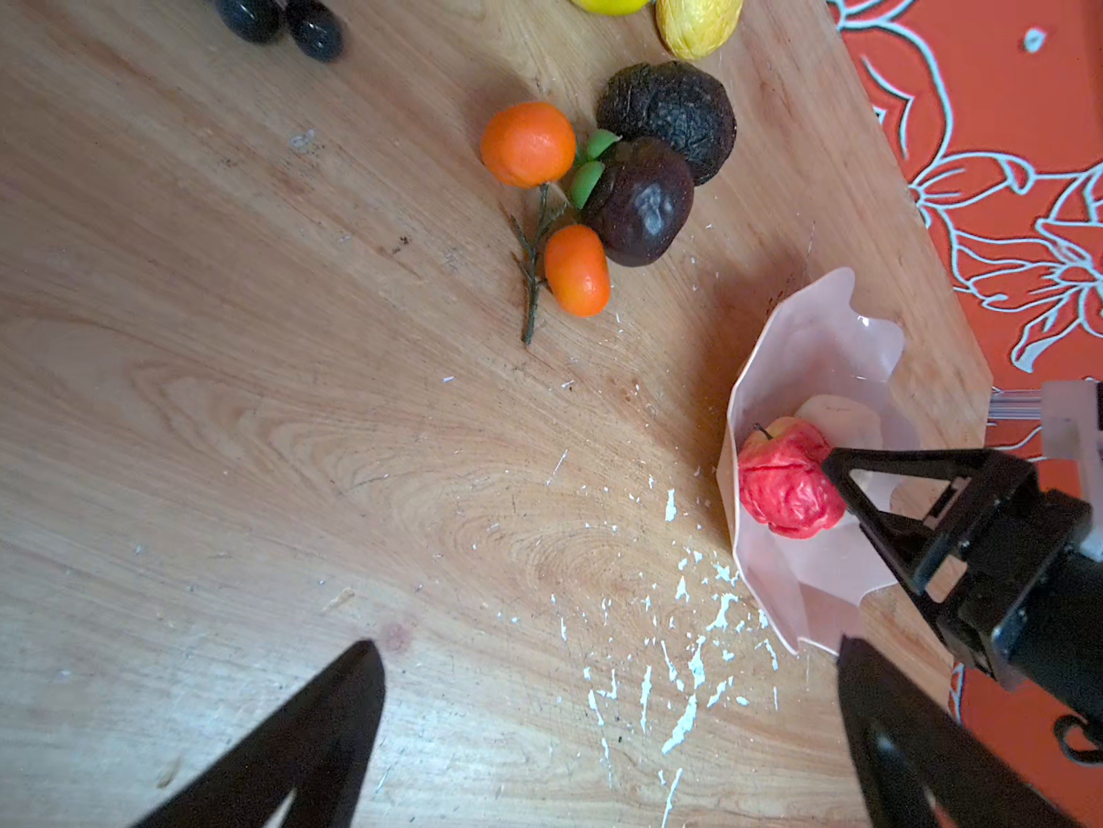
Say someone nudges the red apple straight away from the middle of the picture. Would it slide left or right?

right

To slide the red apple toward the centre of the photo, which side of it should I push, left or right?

right

